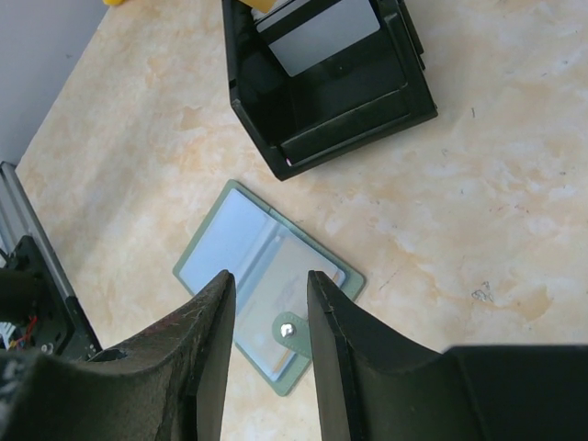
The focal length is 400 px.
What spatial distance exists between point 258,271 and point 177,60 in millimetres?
296

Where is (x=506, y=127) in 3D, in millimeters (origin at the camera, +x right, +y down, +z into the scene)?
(133, -58, 250)

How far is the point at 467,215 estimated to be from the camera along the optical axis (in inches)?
9.79

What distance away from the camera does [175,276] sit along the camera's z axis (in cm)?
36.2

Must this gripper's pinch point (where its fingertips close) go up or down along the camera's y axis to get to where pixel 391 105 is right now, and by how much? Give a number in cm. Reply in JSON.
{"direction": "up", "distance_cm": 9.4}

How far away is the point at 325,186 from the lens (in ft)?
1.015

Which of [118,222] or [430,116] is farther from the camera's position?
[118,222]

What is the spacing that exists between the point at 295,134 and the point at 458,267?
139mm

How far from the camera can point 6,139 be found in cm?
64.2

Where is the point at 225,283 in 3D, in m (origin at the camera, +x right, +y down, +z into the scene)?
(-0.022, 0.020, 0.126)

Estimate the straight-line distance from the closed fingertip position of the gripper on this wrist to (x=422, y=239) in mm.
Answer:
144

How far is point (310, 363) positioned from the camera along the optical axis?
0.277m

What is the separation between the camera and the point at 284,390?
27.9cm

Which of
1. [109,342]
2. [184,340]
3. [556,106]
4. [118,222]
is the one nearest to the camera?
[184,340]

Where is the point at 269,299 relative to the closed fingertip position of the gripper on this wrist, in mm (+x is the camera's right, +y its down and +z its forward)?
(-10, 38, 147)

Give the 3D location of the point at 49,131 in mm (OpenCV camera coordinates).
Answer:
(-377, -137, 598)

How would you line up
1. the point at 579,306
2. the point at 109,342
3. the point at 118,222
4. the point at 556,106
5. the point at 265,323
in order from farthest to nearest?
the point at 118,222 > the point at 109,342 > the point at 265,323 > the point at 556,106 > the point at 579,306

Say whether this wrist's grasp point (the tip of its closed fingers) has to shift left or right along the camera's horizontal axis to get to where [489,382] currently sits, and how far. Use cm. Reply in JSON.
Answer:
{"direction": "right", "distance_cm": 2.4}

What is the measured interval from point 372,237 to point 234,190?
0.433 ft

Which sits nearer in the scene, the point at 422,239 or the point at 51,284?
the point at 422,239

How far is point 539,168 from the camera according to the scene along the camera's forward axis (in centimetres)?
23.5

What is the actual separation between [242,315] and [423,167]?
0.172 meters

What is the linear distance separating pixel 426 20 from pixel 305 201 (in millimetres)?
164

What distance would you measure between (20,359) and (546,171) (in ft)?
0.869

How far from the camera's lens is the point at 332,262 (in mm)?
284

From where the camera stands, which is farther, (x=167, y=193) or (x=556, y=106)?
(x=167, y=193)

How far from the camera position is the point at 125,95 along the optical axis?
504 mm
